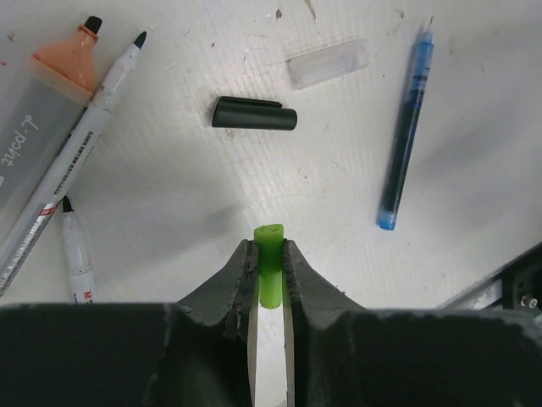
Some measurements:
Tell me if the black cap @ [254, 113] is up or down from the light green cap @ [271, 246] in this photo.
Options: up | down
up
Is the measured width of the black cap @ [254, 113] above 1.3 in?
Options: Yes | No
No
